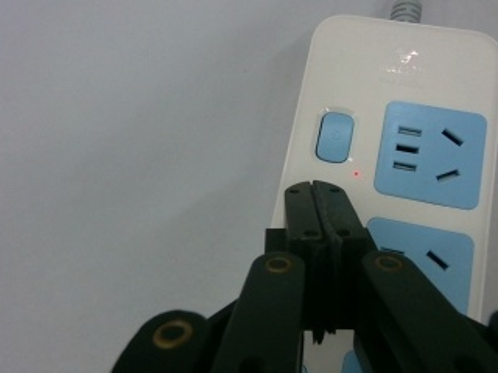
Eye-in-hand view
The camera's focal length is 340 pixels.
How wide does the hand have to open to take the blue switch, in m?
~0.011 m
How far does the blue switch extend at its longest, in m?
~0.019 m
